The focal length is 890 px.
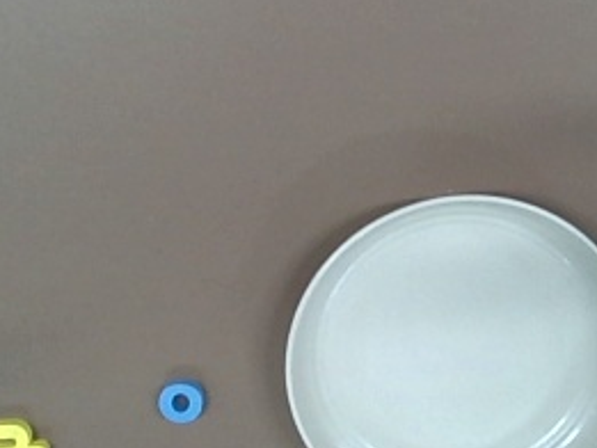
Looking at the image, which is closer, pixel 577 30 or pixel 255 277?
pixel 577 30

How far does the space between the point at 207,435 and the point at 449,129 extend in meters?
0.23

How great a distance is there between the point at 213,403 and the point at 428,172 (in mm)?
185

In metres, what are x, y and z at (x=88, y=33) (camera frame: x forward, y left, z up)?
(0.472, 0.111, 0.102)

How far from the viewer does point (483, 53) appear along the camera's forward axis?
0.47 metres

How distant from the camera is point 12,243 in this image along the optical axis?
505 mm

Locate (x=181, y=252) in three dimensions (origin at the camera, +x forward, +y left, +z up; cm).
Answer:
(50.4, 6.5, -1.6)

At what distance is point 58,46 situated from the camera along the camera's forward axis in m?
0.47

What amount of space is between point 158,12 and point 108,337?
0.19 meters

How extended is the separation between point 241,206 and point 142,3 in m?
0.12

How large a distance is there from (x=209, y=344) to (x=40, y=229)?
0.12 m

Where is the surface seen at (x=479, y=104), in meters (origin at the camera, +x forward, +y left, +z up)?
(0.478, -0.099, 0.066)

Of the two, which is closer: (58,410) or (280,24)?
(280,24)

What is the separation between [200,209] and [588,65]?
22.8cm

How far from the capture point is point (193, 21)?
18.48 inches

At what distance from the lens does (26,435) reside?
52.9 centimetres

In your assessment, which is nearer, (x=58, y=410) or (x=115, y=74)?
(x=115, y=74)

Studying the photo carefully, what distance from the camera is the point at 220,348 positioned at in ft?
1.70

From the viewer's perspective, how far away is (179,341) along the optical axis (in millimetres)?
519

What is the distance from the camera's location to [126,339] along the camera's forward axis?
0.52m

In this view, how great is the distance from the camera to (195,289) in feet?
1.67
